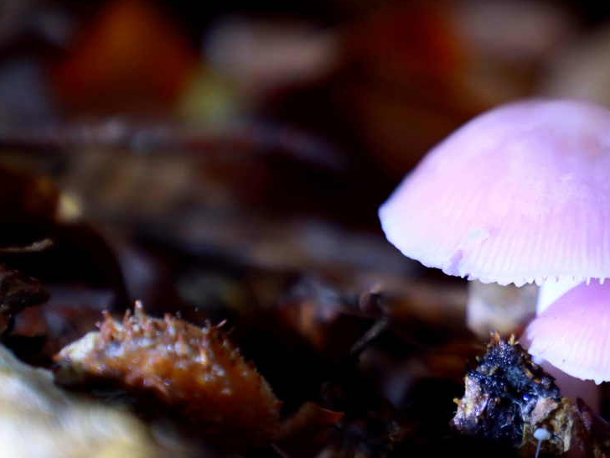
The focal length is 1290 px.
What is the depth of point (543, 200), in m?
0.14
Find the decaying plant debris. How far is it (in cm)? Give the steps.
Position in the image: (178, 373)
Opposite edges: (71, 343), (278, 414)
Apparent size = √((278 − 71)² + (414 − 343)²) = 219 px
True size ≈ 2.2 cm
Depth = focal length × true size ÷ apparent size = 1290 × 2.2 ÷ 219 = 13.0 cm
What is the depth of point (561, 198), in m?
0.14
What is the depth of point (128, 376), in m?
0.13
